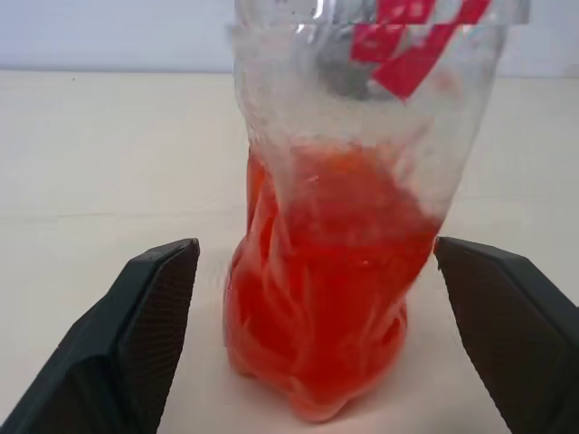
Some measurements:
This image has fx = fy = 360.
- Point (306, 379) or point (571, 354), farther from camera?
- Point (306, 379)
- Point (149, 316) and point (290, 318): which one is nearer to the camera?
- Point (149, 316)
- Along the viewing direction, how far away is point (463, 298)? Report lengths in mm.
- Approx. 88 millimetres
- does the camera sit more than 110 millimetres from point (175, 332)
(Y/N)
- N
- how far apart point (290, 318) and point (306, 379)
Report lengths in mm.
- Approx. 21 millimetres
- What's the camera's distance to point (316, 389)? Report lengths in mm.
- Approx. 104 millimetres
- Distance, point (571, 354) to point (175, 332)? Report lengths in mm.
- Approx. 76 millimetres
